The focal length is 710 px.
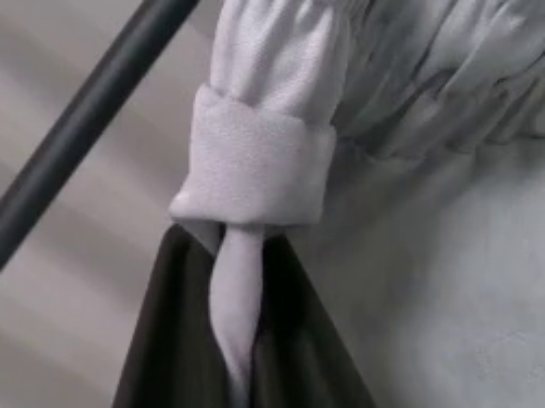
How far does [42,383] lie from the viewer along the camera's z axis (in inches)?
40.24

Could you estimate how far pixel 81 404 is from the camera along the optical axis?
1052 mm

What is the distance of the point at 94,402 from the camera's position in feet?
3.463

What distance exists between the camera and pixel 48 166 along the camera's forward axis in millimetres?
391

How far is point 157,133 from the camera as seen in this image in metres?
0.999

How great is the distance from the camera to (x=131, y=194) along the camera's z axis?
100.6 cm

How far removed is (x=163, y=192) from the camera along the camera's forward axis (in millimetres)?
1010
